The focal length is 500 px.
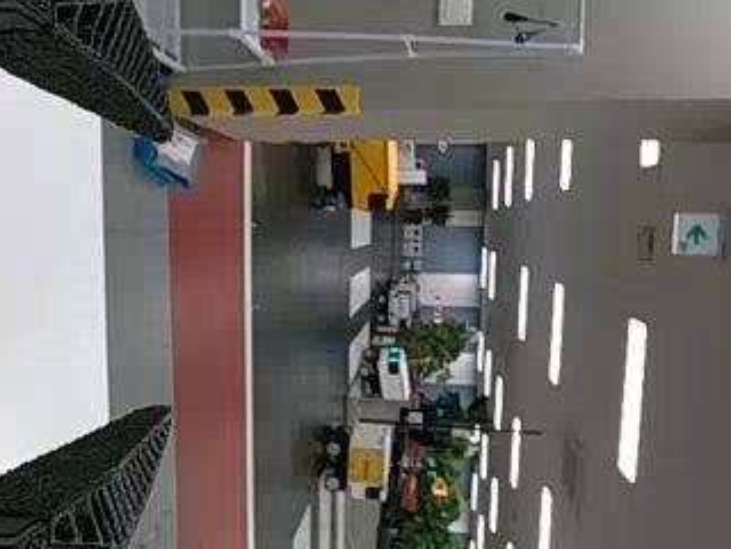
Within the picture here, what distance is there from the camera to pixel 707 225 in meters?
2.636

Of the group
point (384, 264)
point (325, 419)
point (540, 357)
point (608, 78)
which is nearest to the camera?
point (608, 78)

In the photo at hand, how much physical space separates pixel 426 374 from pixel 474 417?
2.422m

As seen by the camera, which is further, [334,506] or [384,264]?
[384,264]

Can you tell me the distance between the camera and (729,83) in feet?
5.632

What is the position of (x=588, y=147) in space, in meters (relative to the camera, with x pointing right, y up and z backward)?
(2.392, 1.362, -5.246)

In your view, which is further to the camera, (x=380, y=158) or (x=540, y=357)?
(x=540, y=357)

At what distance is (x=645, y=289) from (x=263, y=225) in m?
2.863

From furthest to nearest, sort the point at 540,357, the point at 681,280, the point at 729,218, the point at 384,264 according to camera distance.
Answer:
the point at 384,264, the point at 540,357, the point at 681,280, the point at 729,218

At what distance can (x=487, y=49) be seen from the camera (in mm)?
1815

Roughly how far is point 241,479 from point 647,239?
131.56 inches

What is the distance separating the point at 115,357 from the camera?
70.28 inches

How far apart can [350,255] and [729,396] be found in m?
4.747

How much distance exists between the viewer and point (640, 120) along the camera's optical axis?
6.702ft

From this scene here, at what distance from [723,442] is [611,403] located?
1.741 m

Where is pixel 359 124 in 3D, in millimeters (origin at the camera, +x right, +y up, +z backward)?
(-25, 688, -2270)

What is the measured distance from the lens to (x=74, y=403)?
0.431 metres

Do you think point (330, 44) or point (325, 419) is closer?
point (330, 44)

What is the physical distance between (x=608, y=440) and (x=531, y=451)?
343.5 centimetres

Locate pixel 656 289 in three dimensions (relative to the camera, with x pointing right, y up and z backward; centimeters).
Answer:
(209.0, -10.7, -349.7)

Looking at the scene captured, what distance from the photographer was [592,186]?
508.4 centimetres

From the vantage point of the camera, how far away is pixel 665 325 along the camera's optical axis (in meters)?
3.349

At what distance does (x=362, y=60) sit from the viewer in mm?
1890
